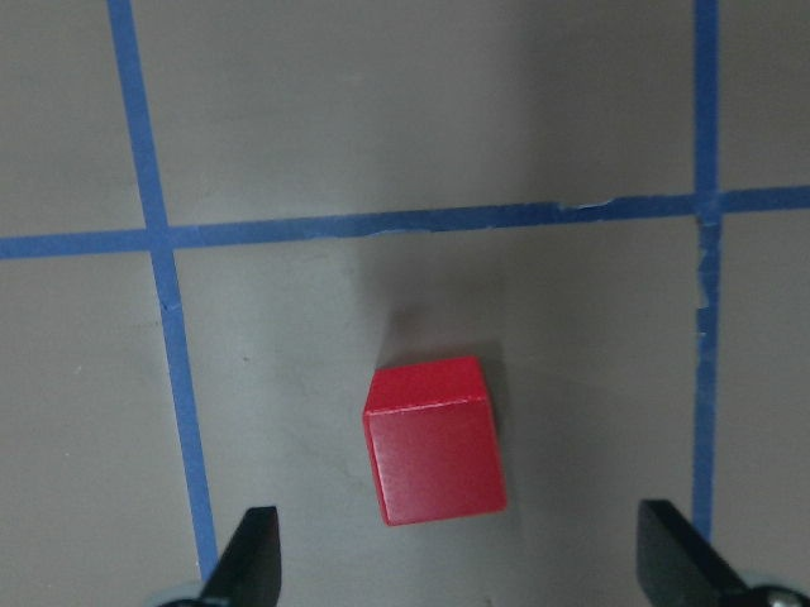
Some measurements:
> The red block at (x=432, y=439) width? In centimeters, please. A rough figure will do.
5 cm
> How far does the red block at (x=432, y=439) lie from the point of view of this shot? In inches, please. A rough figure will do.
9 in
